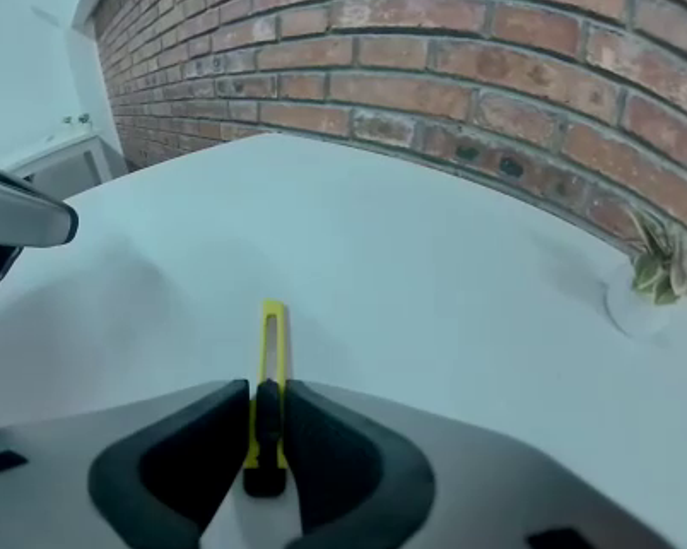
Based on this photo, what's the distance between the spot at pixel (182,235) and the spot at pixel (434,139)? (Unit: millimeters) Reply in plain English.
The estimated distance from the spot at pixel (434,139) to the spot at pixel (182,235) is 354 millimeters.
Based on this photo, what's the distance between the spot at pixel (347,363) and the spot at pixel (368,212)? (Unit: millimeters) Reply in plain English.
The estimated distance from the spot at pixel (368,212) to the spot at pixel (347,363) is 163 millimeters.
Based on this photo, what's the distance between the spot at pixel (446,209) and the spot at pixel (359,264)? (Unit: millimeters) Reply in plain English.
The estimated distance from the spot at pixel (359,264) to the spot at pixel (446,209) is 142 millimeters.
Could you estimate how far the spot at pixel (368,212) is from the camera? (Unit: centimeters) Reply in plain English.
The estimated depth of the spot at pixel (368,212) from the camera is 25.7 centimeters.
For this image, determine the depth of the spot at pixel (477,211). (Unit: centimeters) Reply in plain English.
Relative to the camera, the spot at pixel (477,211) sits at a depth of 28.4 centimeters.
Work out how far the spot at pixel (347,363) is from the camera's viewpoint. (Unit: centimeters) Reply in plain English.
Looking through the camera, the spot at pixel (347,363) is about 13.8 centimeters away.
